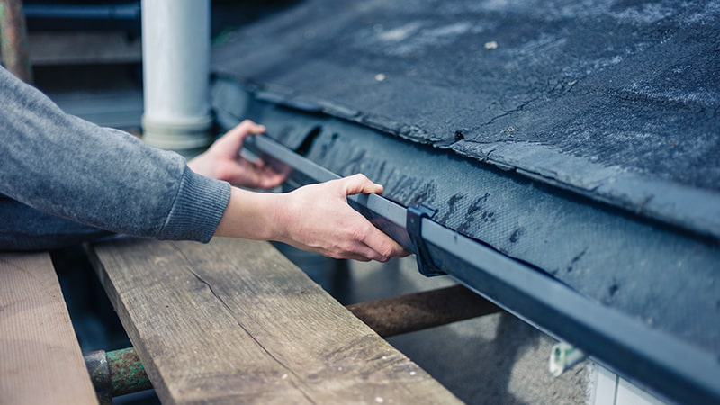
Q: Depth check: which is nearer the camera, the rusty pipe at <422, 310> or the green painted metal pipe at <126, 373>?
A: the green painted metal pipe
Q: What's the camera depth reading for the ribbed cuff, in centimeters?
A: ~108.8 cm
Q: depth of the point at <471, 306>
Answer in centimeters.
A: ~127.1 cm
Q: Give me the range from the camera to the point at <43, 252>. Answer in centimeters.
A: ~128.4 cm
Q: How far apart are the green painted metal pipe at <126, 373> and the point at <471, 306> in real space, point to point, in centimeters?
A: ~45.0 cm
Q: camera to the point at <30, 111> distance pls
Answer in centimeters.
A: ~106.1 cm
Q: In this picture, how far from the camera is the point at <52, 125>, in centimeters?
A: ~105.7 cm
